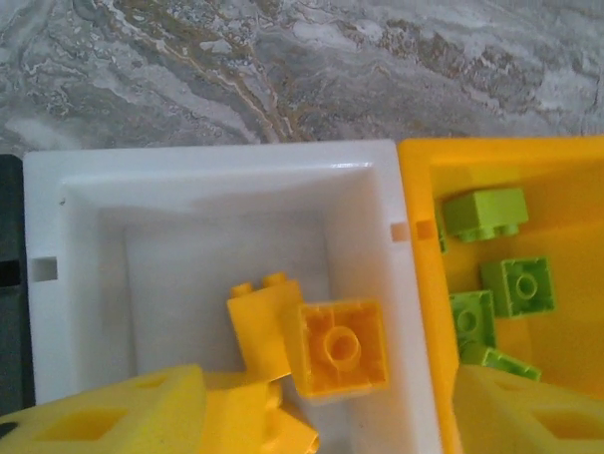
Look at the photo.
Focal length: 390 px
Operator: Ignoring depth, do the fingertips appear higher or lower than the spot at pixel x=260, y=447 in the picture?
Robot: higher
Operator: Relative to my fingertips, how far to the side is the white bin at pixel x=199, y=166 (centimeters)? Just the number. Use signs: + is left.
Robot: 4.2
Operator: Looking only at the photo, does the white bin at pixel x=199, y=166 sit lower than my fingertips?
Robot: no
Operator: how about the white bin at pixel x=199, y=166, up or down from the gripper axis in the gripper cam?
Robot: up
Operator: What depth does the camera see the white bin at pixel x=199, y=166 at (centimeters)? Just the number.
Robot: 12.6
